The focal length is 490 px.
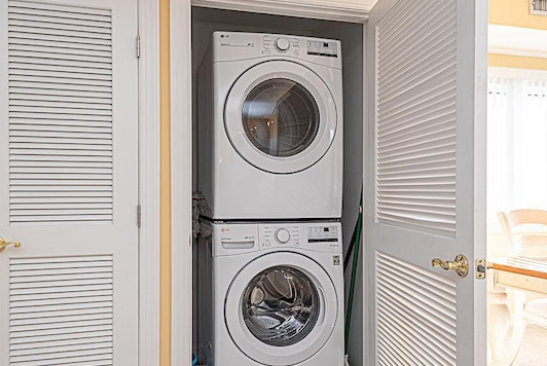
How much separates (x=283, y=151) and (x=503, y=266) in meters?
1.34

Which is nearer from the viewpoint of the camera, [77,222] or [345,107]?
[77,222]

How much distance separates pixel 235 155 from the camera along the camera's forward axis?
7.47 feet

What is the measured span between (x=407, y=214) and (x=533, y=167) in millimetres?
2949

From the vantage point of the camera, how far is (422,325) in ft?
5.94

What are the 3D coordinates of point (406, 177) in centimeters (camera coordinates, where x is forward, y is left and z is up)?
(193, -52, 2)

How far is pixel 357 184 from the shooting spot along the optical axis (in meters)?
2.76

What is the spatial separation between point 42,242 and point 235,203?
0.84 meters

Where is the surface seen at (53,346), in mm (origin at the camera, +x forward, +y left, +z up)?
(1922, 869, -649)

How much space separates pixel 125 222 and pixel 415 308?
119 centimetres

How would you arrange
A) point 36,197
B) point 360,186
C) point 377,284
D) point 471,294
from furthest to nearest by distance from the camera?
point 360,186 > point 377,284 > point 36,197 > point 471,294

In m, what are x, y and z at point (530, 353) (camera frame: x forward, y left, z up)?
(3.53, -1.82, -1.21)

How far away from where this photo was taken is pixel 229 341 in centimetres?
225

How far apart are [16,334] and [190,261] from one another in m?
0.72

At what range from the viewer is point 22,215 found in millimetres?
1883

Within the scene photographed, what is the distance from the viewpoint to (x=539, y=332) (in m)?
4.02

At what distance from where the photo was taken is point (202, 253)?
2.80 meters

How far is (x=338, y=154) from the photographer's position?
2.44 meters

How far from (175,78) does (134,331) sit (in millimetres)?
1066

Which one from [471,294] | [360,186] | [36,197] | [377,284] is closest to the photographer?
[471,294]

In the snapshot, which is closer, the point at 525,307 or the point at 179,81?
the point at 179,81

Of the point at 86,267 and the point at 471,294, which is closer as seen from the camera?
the point at 471,294

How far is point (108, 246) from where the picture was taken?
1.98 meters
